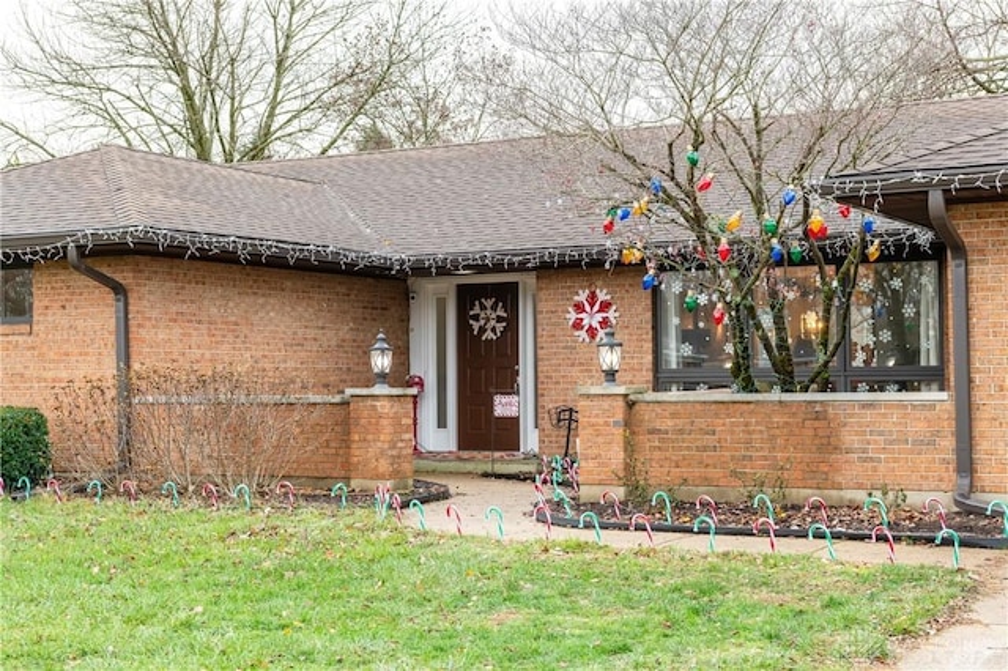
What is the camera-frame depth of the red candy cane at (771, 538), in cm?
949.2
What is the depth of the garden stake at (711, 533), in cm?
965.2
